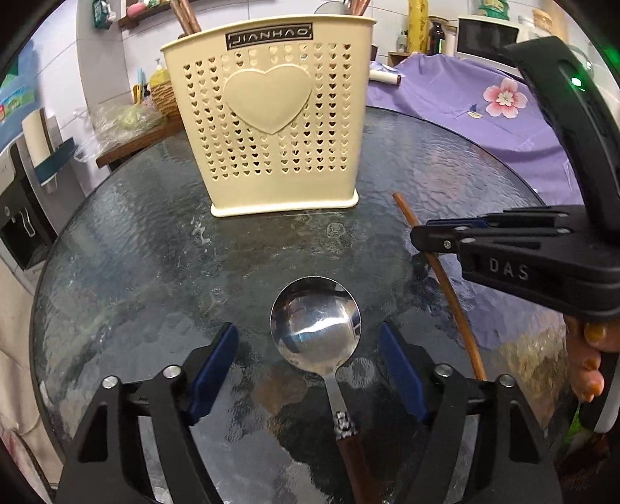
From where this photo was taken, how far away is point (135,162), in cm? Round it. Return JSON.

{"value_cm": 36}

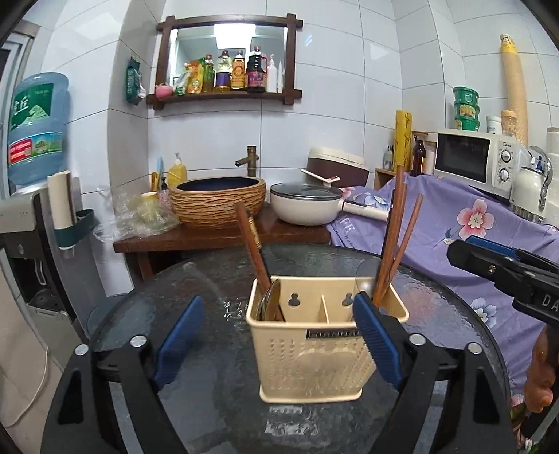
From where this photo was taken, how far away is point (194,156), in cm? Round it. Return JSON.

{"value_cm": 104}

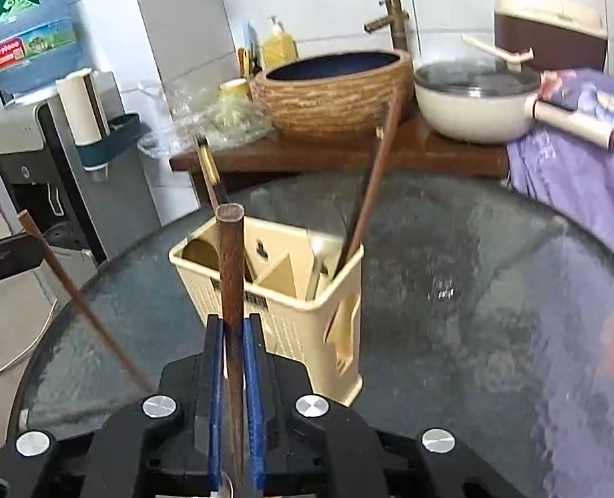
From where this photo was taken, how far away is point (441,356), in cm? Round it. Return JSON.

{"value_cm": 39}

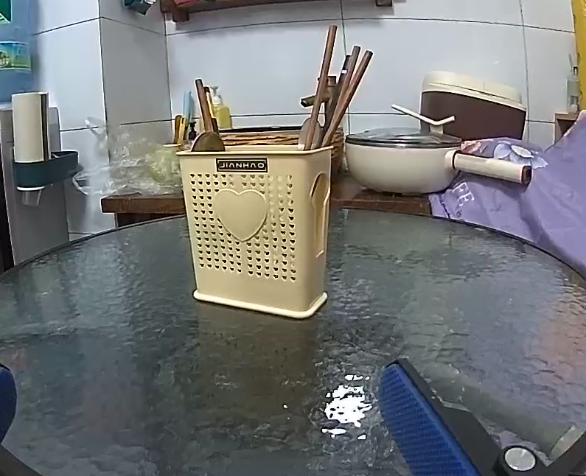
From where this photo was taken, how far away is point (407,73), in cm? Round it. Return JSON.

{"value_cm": 132}

